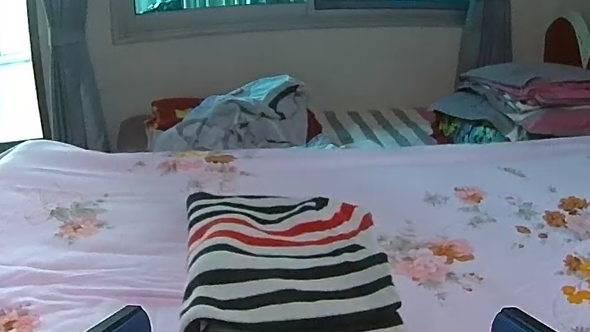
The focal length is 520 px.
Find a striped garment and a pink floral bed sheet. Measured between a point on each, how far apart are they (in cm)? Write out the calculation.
Striped garment: at (279, 271), depth ≈ 54.7 cm
Pink floral bed sheet: at (587, 234), depth ≈ 69.3 cm
Offset across the image ≈ 43.1 cm
Depth offset = 69.3 - 54.7 = 14.6 cm
Distance = √(offset across the image² + depth offset²) = √(43.1² + 14.6²) = 45.5 cm
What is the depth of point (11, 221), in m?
0.670
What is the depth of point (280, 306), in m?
0.499
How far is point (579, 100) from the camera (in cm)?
155.1
